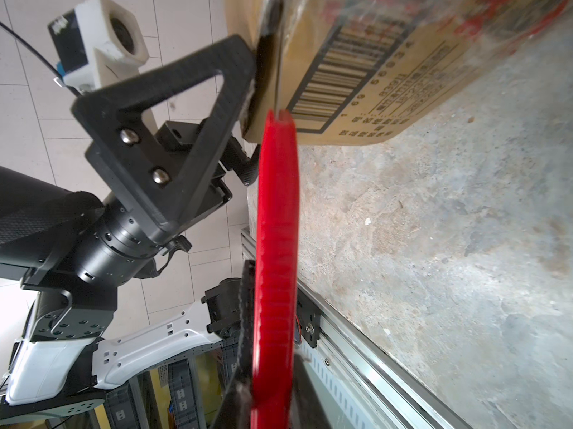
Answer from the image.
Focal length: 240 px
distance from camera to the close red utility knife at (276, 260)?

Its depth is about 6.8 centimeters.

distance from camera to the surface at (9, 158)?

Its depth is about 46.3 centimeters.

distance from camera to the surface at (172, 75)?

Its depth is about 10.3 centimeters.

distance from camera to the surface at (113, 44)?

Its depth is about 14.1 centimeters.

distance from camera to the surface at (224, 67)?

Its depth is about 10.4 centimeters.

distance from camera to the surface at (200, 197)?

Its depth is about 11.8 centimeters.

